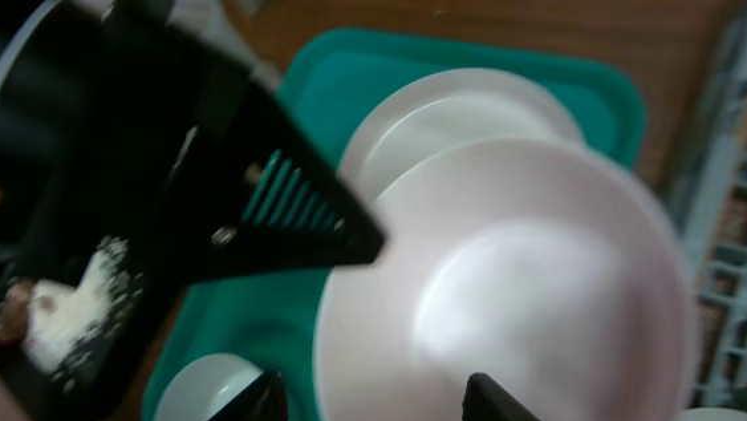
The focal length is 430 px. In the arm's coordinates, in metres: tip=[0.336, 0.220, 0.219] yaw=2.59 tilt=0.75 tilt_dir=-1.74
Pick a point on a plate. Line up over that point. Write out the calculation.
Plate: pixel (523, 287)
Where the gripper would land: (443, 375)
Offset right in the image ≈ 0.033 m
Offset up in the image ≈ 0.033 m
Image right, in the arm's axes = (cos(yaw), sin(yaw)) = (cos(2.59), sin(2.59)) = (-0.852, 0.524)
Image up, in the arm's axes = (-sin(yaw), cos(yaw)) = (-0.524, -0.852)
Move = offset right × image right + offset up × image up = 0.033 × (-0.852, 0.524) + 0.033 × (-0.524, -0.852) = (-0.045, -0.011) m
Goal = tip + move = (0.336, 0.220) + (-0.045, -0.011) = (0.291, 0.209) m
Length of the move = √((-0.045)² + (-0.011)²) = 0.046 m
Lined up before moving (within 0.02 m)? 0.046 ≥ 0.02, so no
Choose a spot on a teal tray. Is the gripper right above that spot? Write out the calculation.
Teal tray: pixel (248, 320)
Where the gripper would land: (443, 375)
Offset right in the image ≈ -0.195 m
Offset up in the image ≈ 0.034 m
Image right, in the arm's axes = (cos(yaw), sin(yaw)) = (cos(2.59), sin(2.59)) = (-0.852, 0.524)
Image up, in the arm's axes = (-sin(yaw), cos(yaw)) = (-0.524, -0.852)
Move = offset right × image right + offset up × image up = -0.195 × (-0.852, 0.524) + 0.034 × (-0.524, -0.852) = (0.148, -0.131) m
Goal = tip + move = (0.336, 0.220) + (0.148, -0.131) = (0.484, 0.089) m
Length of the move = √(0.148² + (-0.131)²) = 0.198 m
Lined up (within 0.02 m)? 0.198 ≥ 0.02, so no
